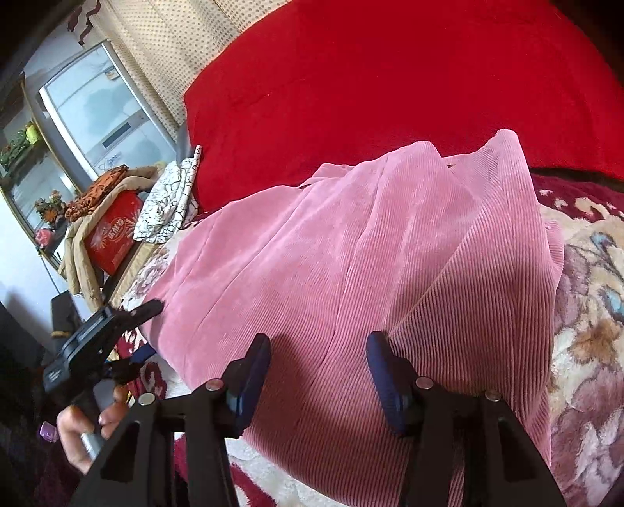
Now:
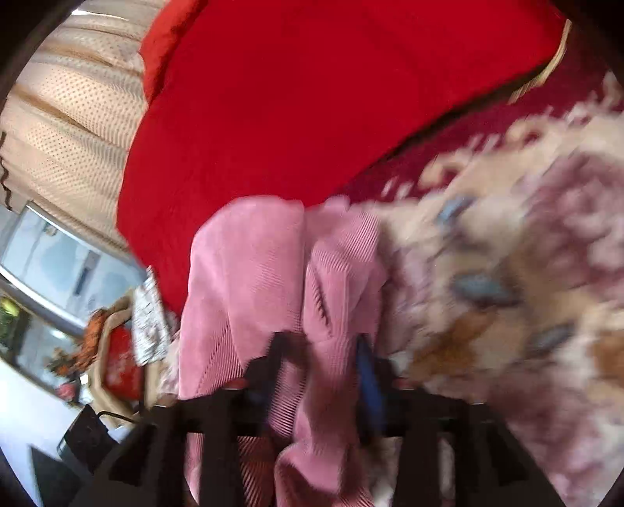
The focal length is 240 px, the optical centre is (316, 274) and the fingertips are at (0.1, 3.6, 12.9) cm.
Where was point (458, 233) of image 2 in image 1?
[603, 257]
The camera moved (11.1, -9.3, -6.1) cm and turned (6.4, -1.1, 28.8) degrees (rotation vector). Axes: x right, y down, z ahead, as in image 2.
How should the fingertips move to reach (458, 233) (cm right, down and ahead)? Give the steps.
Same point in image 1: (603, 257)
Lens distortion: too large to triangulate
Estimated depth ~ 14.8 cm
Right of the camera ~ 10.1 cm
Down from the camera ~ -3.0 cm
From the fingertips = (right, down, depth) - fingertips = (10.1, -3.0, 14.8) - (0.1, 3.6, 12.9) = (10.0, -6.6, 1.9) cm
Between the fingers? no
